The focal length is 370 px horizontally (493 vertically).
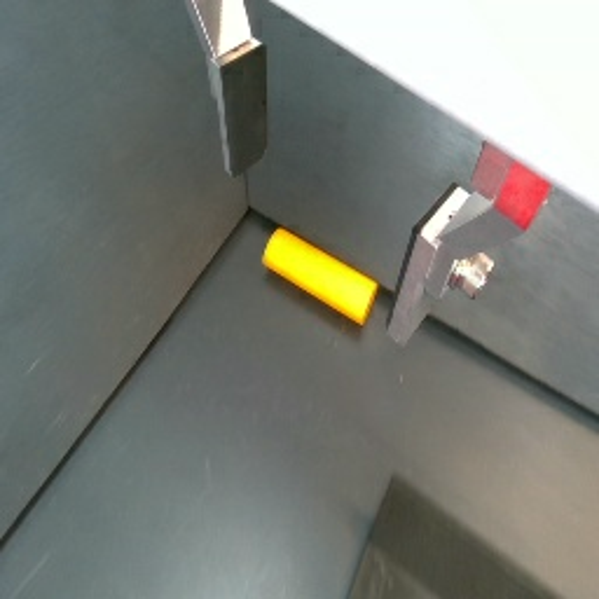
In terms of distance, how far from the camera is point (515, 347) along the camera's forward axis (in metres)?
0.289

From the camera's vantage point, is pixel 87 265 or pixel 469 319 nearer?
pixel 87 265

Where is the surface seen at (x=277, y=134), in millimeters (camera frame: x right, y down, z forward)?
(-15, -122, 354)

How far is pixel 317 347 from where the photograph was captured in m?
0.311

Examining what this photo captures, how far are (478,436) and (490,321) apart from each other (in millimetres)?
70

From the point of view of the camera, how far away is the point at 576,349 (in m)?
0.274

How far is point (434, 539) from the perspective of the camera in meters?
0.221

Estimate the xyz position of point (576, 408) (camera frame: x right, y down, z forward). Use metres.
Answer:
(0.222, 0.062, 0.284)

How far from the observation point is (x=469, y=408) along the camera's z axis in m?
0.286

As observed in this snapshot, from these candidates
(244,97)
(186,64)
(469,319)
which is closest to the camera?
(244,97)

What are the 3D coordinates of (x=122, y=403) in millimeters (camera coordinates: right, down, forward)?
(-135, 61, 291)

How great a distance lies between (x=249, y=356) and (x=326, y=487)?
0.100 meters

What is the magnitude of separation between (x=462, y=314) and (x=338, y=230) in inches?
4.69

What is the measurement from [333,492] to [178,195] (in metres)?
0.225

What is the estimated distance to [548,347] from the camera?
28.0cm

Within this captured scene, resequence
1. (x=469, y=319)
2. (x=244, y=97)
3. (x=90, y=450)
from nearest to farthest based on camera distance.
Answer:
(x=244, y=97) < (x=90, y=450) < (x=469, y=319)

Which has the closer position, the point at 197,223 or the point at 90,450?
the point at 90,450

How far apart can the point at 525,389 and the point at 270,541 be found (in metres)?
0.218

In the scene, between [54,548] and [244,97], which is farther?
[54,548]

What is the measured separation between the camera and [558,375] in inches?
11.00

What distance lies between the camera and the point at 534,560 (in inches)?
9.42

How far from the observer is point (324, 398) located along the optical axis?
29.1 cm

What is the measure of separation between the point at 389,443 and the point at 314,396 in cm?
6.2
